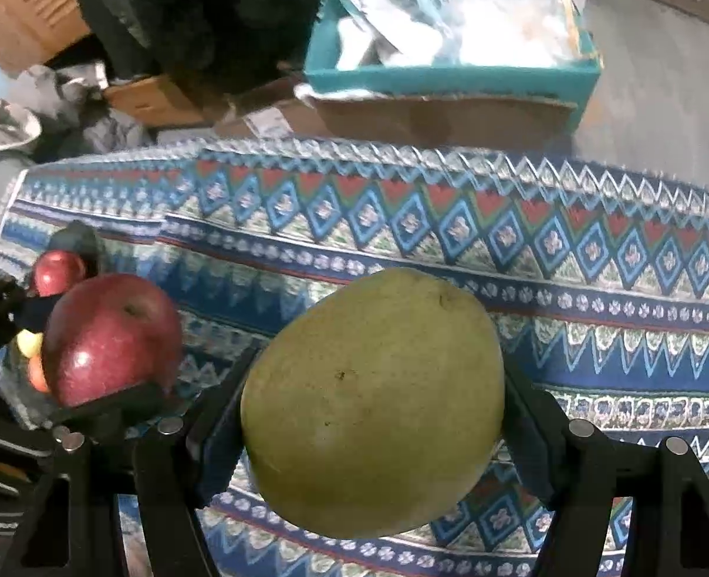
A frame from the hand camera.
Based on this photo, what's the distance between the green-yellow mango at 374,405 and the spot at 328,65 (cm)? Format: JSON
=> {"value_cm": 45.1}
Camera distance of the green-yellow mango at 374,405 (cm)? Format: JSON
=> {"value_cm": 7.7}
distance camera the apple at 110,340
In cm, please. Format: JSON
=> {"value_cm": 11.6}
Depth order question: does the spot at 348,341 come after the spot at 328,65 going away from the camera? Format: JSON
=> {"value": false}
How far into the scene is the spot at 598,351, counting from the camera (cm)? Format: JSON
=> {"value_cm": 22.1}
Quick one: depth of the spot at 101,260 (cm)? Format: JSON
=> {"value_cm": 29.0}
